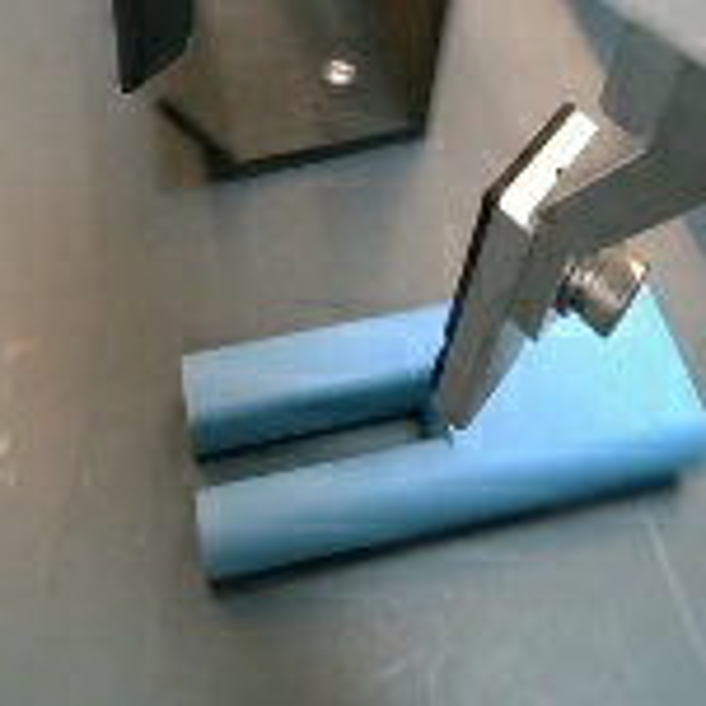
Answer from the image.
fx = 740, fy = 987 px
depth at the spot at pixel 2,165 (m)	0.271
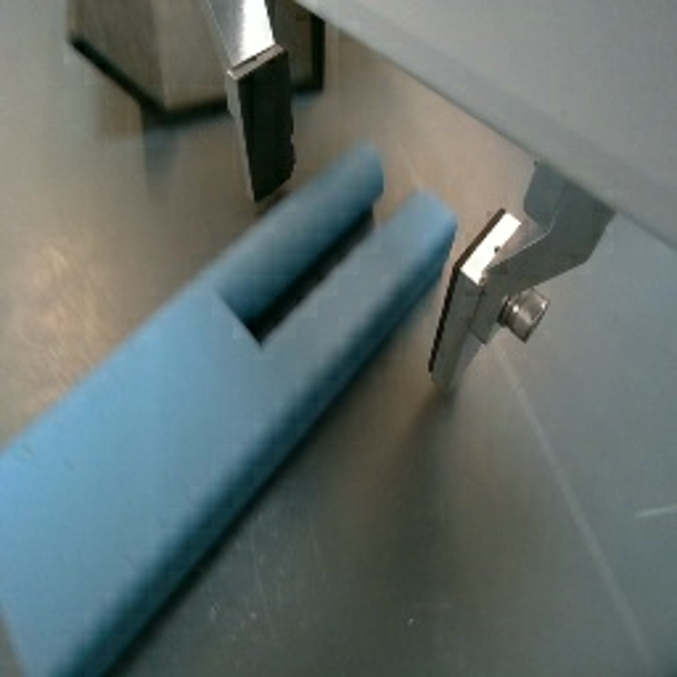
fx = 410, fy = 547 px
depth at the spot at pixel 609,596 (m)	0.112
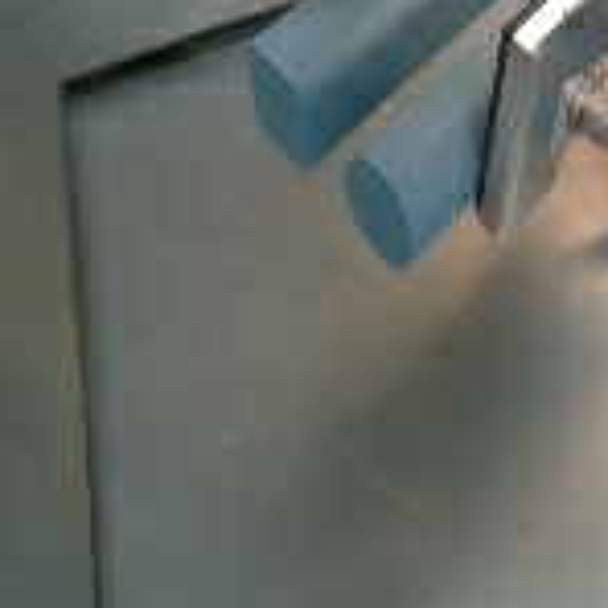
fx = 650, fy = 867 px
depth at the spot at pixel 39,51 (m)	0.288
